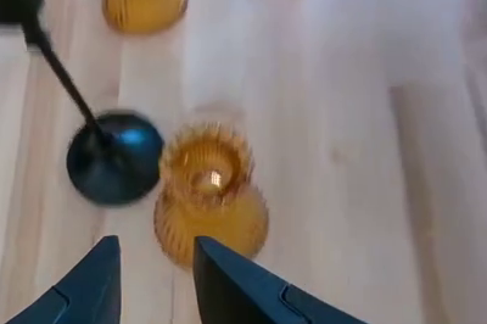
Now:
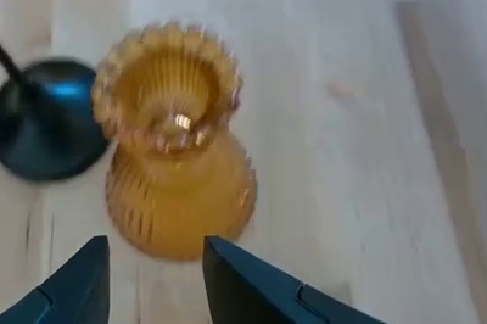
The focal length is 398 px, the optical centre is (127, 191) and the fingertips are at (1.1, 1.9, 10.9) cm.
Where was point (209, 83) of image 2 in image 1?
[234, 163]
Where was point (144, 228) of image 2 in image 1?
[181, 248]
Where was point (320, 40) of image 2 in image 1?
[329, 113]
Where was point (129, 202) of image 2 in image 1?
[172, 229]
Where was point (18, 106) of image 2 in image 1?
[93, 147]
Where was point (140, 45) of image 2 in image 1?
[190, 137]
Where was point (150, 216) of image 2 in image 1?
[187, 240]
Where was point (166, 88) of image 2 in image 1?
[205, 161]
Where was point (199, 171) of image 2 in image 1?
[224, 215]
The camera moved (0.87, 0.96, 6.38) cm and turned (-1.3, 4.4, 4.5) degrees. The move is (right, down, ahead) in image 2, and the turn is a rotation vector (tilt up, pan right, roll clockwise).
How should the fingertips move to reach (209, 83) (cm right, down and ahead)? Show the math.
In image 1: (234, 163)
Lens distortion: small
With the camera's turn undone = (234, 163) rotated by (1.3, -4.4, -4.5) degrees = (199, 147)
Parallax in y = 147 - 83 = 64 px
Pixels from centre = 147 - 191 = -44 px
Depth = (focal length * move down - pixels from centre * move ahead) / parallax = (398 * 0.96 - (-44) * 6.38) / 64 = (382.08 - (-280.72)) / 64 = 662.8 / 64 = 10.4 cm
Right of the camera = (x - centre x) * depth / focal length = (209 - 127) * 10.4 / 398 = 2.1 cm
Down from the camera = (y - centre y) * depth / focal length = (83 - 191) * 10.4 / 398 = -2.8 cm
Offset = (right, down, depth) - fingertips = (2.1, -2.8, 10.4) - (1.1, 1.9, 10.9) = (1.0, -4.7, -0.5) cm
Between the fingers? no
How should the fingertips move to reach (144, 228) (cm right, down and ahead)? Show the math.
In image 1: (181, 248)
Lens distortion: small
With the camera's turn undone = (181, 248) rotated by (1.3, -4.4, -4.5) degrees = (154, 235)
Parallax in x = 154 - 144 = 10 px
Pixels from centre = 154 - 127 = 27 px
Depth = (focal length * move right - pixels from centre * move ahead) / parallax = (398 * 0.87 - 27 * 6.38) / 10 = (346.26 - 172.26) / 10 = 174 / 10 = 17.4 cm
Right of the camera = (x - centre x) * depth / focal length = (144 - 127) * 17.4 / 398 = 0.7 cm
Down from the camera = (y - centre y) * depth / focal length = (228 - 191) * 17.4 / 398 = 1.6 cm
Offset = (right, down, depth) - fingertips = (0.7, 1.6, 17.4) - (1.1, 1.9, 10.9) = (-0.4, -0.3, 6.5) cm
Between the fingers? no
